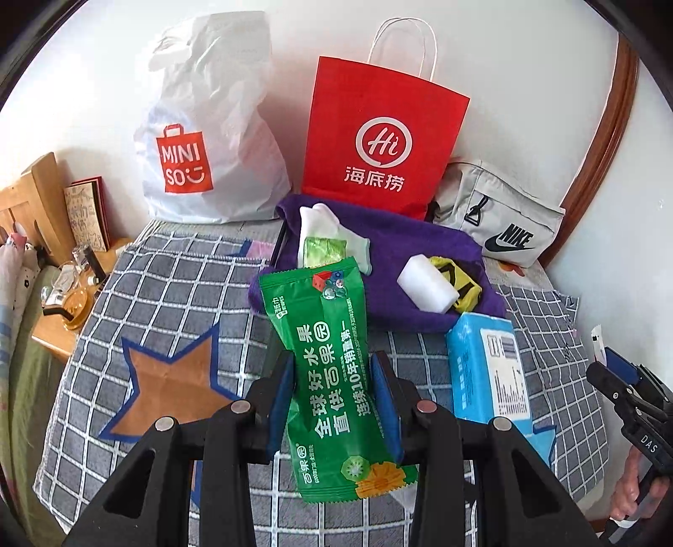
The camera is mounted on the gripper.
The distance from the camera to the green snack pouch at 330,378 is 11.3 centimeters.
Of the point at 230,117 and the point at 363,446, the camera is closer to the point at 363,446.
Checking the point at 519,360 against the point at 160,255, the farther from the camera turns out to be the point at 160,255.
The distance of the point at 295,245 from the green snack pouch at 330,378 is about 28.4 centimeters.
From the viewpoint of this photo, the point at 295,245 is 37.0 centimeters away.
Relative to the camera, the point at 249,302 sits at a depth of 29.8 centimeters.
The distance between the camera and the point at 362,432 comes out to 9.9 centimeters.
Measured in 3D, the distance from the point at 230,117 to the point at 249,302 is 22.9 centimeters.
